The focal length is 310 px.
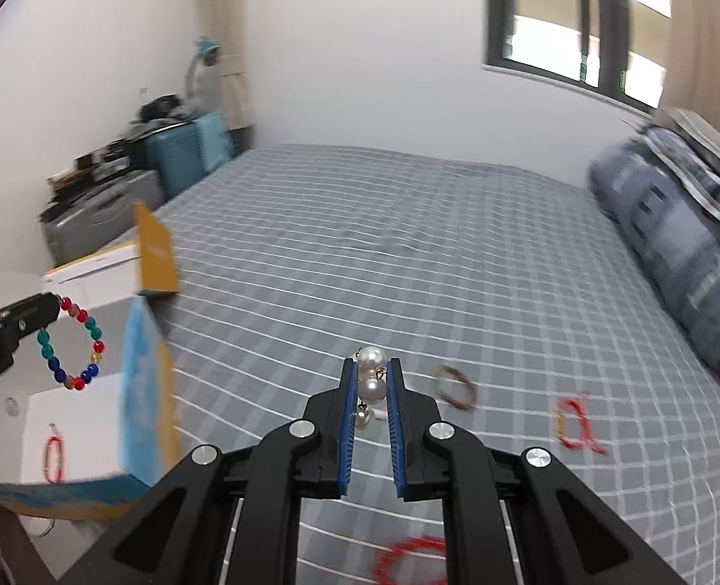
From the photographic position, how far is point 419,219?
782mm

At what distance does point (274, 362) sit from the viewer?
40.1 centimetres

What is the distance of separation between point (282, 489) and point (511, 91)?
1.216m

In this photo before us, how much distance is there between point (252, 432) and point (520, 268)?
59.4 centimetres

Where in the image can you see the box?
[86, 419]

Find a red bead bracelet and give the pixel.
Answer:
(412, 567)

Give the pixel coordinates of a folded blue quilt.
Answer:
(698, 256)

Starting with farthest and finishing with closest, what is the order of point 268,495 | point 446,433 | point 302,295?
point 302,295
point 446,433
point 268,495

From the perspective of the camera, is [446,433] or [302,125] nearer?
[446,433]

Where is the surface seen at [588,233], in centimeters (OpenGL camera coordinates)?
(66.8, 17.6, -73.2)

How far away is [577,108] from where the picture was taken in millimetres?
773

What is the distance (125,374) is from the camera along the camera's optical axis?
22.8cm

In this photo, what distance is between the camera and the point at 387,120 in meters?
1.060

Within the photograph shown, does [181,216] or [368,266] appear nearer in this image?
[368,266]

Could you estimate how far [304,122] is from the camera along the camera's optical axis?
3.799ft

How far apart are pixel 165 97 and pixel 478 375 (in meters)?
1.372

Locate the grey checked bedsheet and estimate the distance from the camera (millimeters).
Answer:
[418, 246], 675 millimeters

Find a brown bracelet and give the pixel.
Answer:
[456,387]

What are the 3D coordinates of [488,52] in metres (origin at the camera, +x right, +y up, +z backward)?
(0.441, 0.847, -0.797)

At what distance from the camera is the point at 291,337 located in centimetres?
44.3

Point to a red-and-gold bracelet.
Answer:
(578, 427)

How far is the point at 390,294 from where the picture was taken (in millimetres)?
535

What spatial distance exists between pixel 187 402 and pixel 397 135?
43.56 inches
